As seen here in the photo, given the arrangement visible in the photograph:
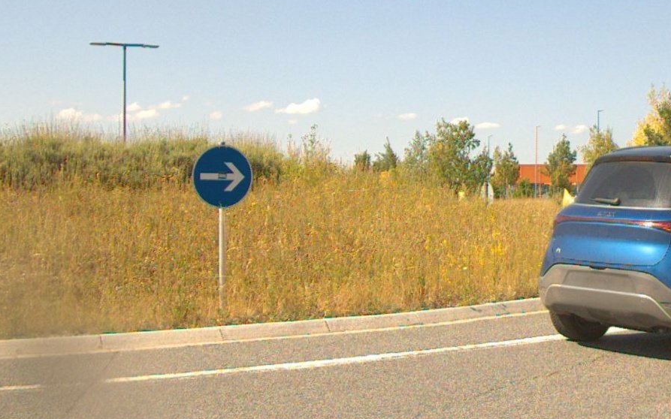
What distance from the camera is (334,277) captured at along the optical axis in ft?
44.8

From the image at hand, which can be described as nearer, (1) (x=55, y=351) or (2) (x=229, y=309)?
(1) (x=55, y=351)

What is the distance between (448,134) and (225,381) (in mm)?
67536

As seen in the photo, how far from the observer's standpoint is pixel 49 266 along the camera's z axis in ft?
44.5

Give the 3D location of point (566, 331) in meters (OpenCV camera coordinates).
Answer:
(1.94, 0.99, 10.13)

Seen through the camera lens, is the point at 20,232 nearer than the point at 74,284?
No

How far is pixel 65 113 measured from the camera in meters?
25.7

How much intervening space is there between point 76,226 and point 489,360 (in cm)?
593

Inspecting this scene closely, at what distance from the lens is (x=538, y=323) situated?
1010cm

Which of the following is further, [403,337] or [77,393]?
[403,337]

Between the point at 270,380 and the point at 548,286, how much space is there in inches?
86.8

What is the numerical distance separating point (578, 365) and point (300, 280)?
13.7ft

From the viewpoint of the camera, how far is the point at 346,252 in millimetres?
14788

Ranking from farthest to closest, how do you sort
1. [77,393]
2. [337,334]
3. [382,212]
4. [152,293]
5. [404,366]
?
1. [382,212]
2. [152,293]
3. [337,334]
4. [404,366]
5. [77,393]

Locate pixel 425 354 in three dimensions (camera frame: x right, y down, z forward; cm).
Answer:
(72, 109, 969)

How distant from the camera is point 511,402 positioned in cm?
765

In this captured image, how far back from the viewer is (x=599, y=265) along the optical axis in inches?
352

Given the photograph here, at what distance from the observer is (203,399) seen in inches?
319

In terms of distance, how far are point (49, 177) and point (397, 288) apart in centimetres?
690

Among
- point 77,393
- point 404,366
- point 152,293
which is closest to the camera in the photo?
point 77,393

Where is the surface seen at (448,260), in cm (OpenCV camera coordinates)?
(124, 54, 1337)

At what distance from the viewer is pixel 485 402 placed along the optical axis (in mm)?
7656

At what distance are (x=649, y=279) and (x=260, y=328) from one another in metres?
3.65
